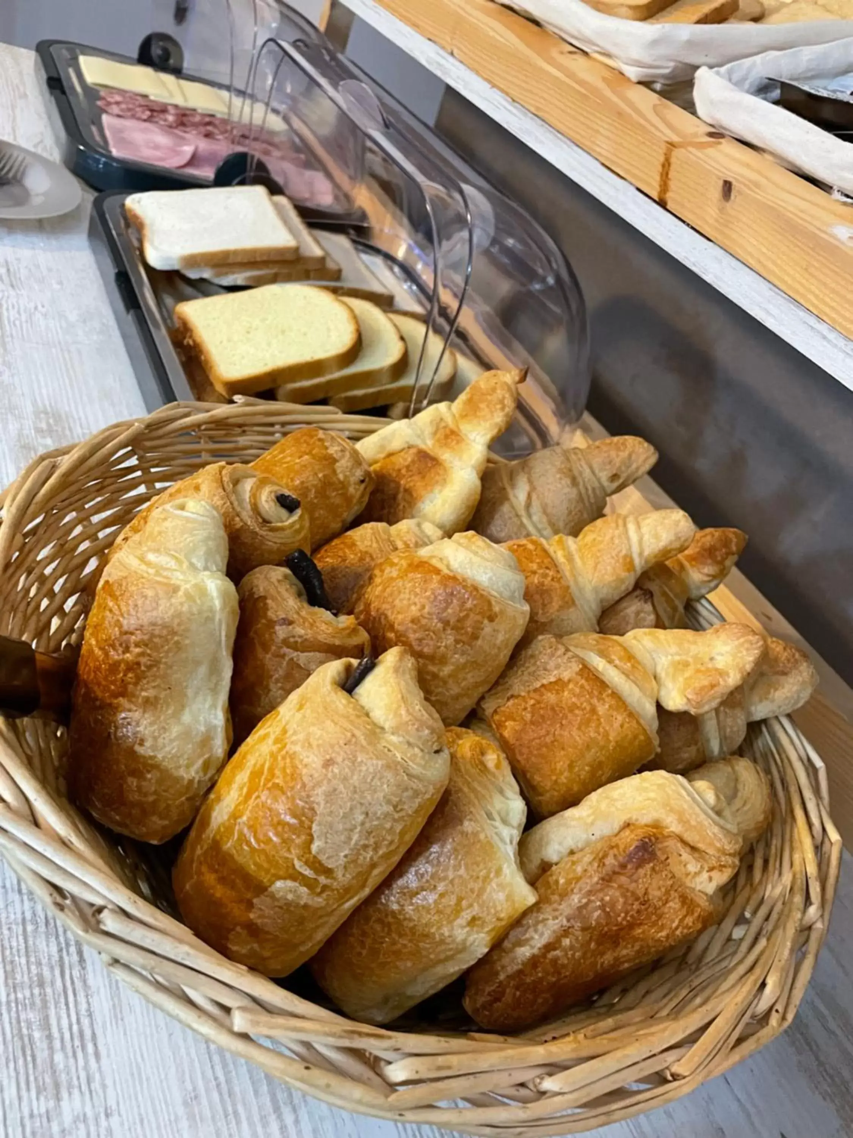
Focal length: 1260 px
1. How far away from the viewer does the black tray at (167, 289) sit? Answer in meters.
0.858m
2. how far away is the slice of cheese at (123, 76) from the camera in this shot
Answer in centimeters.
107.2cm
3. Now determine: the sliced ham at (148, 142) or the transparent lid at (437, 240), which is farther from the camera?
the sliced ham
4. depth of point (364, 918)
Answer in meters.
0.495m
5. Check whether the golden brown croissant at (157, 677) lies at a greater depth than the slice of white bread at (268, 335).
no
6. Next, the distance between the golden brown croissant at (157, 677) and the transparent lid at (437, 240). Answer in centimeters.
42.1cm
